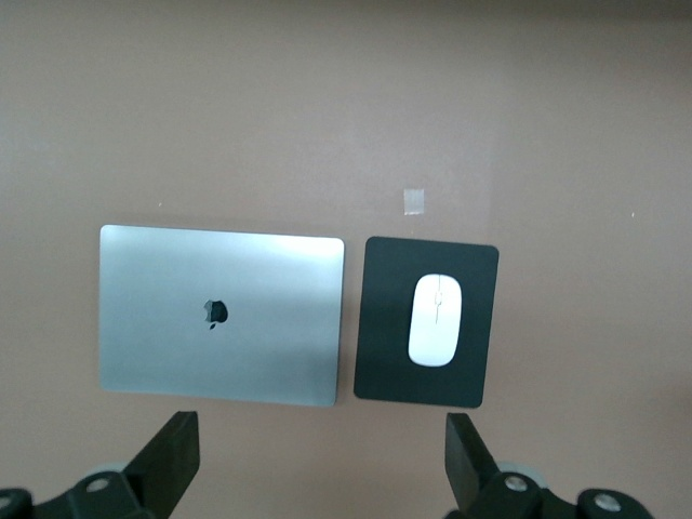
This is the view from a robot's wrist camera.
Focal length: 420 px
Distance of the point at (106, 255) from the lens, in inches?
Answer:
I'd say 20.4 inches.
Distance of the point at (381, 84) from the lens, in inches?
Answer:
I'd say 19.7 inches.
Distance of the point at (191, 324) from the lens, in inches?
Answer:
I'd say 20.5 inches.
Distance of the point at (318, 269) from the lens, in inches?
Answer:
I'd say 20.1 inches.
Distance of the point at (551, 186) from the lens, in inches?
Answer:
I'd say 19.8 inches.
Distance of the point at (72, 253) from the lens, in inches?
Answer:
I'd say 20.8 inches.
